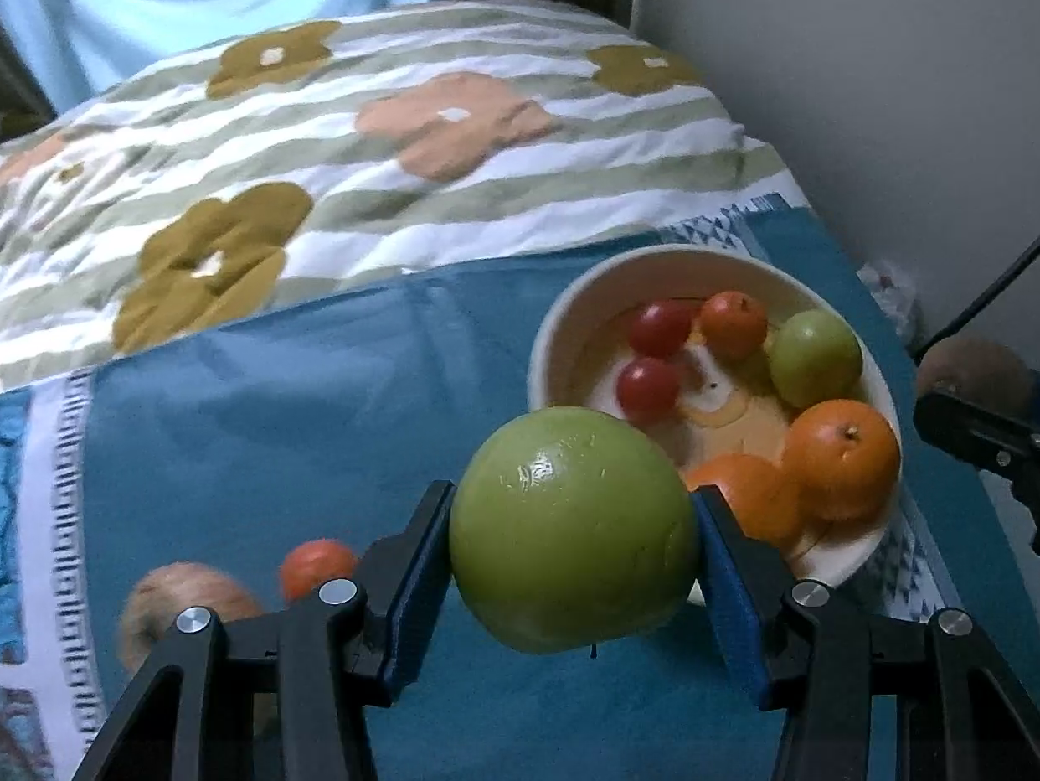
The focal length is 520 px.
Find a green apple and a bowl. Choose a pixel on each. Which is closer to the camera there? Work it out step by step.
Green apple: at (572, 520), depth ~ 8.8 cm
Bowl: at (726, 411), depth ~ 26.7 cm
Compare the depths: 8.8 < 26.7
Answer: green apple
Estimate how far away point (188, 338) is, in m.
0.24
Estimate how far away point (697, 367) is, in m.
0.28
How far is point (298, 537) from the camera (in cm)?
19.9
